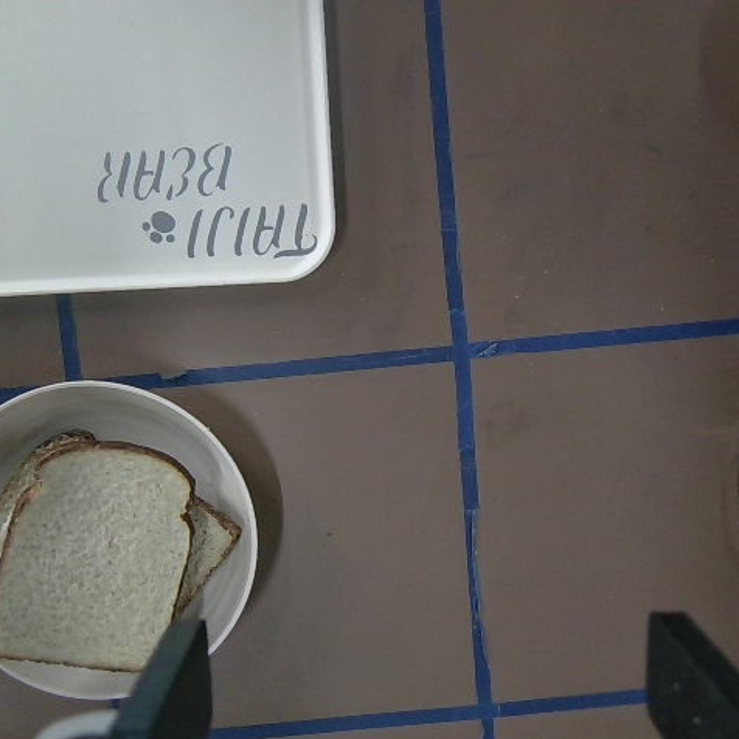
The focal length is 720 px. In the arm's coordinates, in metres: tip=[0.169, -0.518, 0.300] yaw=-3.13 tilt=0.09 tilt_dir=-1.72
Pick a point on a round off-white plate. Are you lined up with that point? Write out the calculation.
Round off-white plate: pixel (115, 412)
Spot straight below the gripper: (383, 451)
Error right in the image ≈ -0.168 m
Error up in the image ≈ 0.030 m
Image right, in the arm's axes = (cos(yaw), sin(yaw)) = (cos(-3.13), sin(-3.13)) = (-1.000, -0.012)
Image up, in the arm's axes = (-sin(yaw), cos(yaw)) = (0.012, -1.000)
Move = error right × image right + error up × image up = -0.168 × (-1.000, -0.012) + 0.030 × (0.012, -1.000) = (0.168, -0.028) m
New position = tip + move = (0.169, -0.518) + (0.168, -0.028) = (0.337, -0.546) m
Length of the move = √(0.168² + (-0.028)²) = 0.170 m
Lined up (within 0.02 m)? 0.170 ≥ 0.02, so no
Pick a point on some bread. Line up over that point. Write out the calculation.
Bread: pixel (89, 578)
Spot straight below the gripper: (383, 451)
Error right in the image ≈ -0.175 m
Error up in the image ≈ -0.066 m
Image right, in the arm's axes = (cos(yaw), sin(yaw)) = (cos(-3.13), sin(-3.13)) = (-1.000, -0.012)
Image up, in the arm's axes = (-sin(yaw), cos(yaw)) = (0.012, -1.000)
Move = error right × image right + error up × image up = -0.175 × (-1.000, -0.012) + (-0.066) × (0.012, -1.000) = (0.174, 0.068) m
New position = tip + move = (0.169, -0.518) + (0.174, 0.068) = (0.343, -0.450) m
Length of the move = √(0.174² + 0.068²) = 0.187 m
Lined up before the move (within 0.02 m)? 0.187 ≥ 0.02, so no
